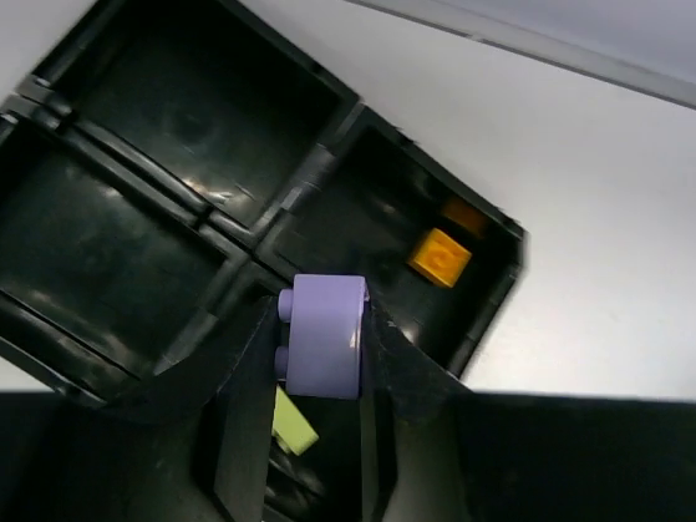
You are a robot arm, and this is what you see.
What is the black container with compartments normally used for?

It is normally used for keeping small items sorted and separated.

Is the point at (x=80, y=259) more distant from the camera than 30in? Yes or no?

No.

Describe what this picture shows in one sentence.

A black gripper holds a light purple toy brick above a black divided tray on a white surface, with an orange brick and a yellow-green piece in the tray.

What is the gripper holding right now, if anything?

The gripper is holding a light purple toy building brick.

does the camera sit more than 5in from the black tray at (x=315, y=172)
Yes or no?

Yes.

Work out how far the spot at (x=324, y=348) is from the camera's viewpoint.

It's roughly 5.0in from the lens.

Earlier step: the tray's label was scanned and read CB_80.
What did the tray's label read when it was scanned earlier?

CB_80

